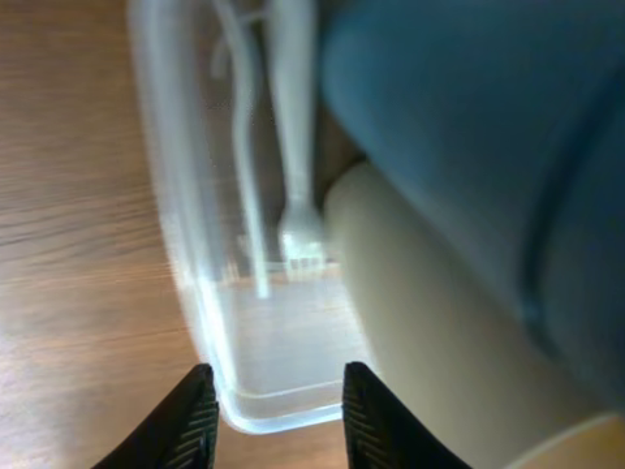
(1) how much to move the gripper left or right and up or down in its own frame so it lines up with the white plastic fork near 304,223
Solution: 1.2 centimetres right; 3.1 centimetres down
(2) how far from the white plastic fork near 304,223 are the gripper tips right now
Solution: about 16.0 centimetres
